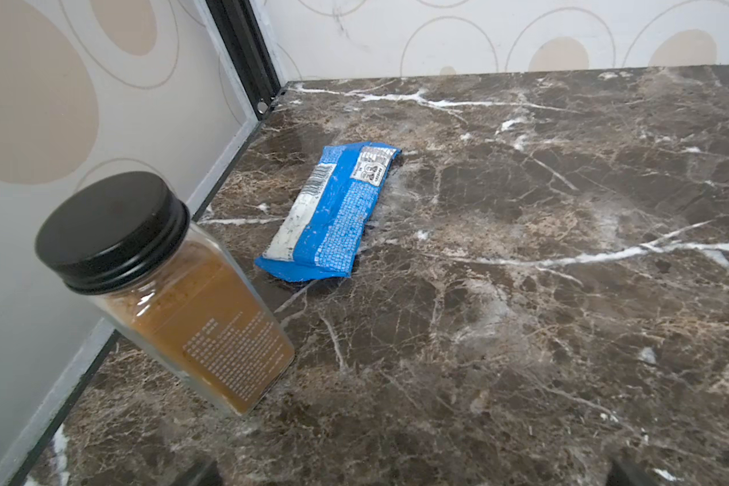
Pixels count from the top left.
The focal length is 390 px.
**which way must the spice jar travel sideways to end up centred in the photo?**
right

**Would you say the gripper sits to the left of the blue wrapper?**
no

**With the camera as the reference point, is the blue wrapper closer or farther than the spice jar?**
farther

